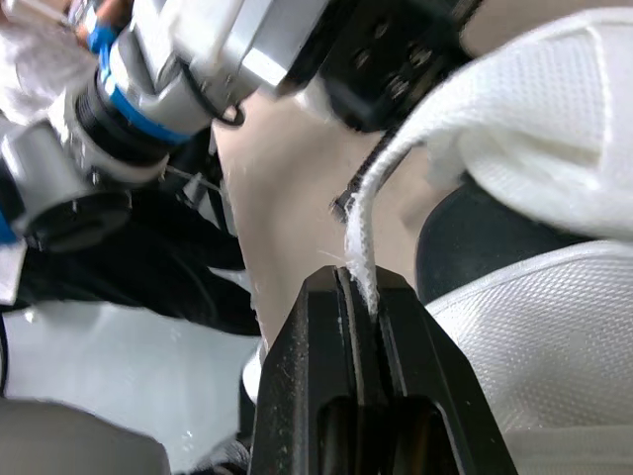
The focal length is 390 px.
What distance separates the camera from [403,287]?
7.6 centimetres

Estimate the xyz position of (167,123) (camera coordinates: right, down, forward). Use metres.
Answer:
(-0.078, -0.062, 0.198)

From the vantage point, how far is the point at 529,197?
10.8 centimetres

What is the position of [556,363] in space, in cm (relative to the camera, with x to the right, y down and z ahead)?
(6.7, 3.4, 10.6)

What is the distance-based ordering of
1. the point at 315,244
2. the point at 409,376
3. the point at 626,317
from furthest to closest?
the point at 315,244 → the point at 626,317 → the point at 409,376

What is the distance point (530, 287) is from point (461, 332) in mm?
25

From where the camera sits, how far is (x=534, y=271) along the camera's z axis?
4.41 inches

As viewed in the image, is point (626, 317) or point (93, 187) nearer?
point (626, 317)

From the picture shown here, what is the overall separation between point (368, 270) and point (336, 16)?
0.236 feet

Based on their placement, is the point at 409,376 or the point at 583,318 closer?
the point at 409,376

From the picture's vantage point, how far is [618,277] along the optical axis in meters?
0.098

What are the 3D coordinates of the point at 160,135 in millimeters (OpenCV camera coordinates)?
(-85, -58, 207)

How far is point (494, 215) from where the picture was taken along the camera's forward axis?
0.454ft

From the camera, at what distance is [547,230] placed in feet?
0.395

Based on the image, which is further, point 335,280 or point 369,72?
point 369,72

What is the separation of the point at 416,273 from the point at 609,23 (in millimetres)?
102

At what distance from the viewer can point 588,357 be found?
102 mm

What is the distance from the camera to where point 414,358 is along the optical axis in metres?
0.062

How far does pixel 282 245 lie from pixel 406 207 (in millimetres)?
74

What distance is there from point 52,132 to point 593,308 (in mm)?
269

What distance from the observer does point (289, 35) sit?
101 millimetres

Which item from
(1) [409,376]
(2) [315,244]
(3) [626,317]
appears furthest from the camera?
(2) [315,244]
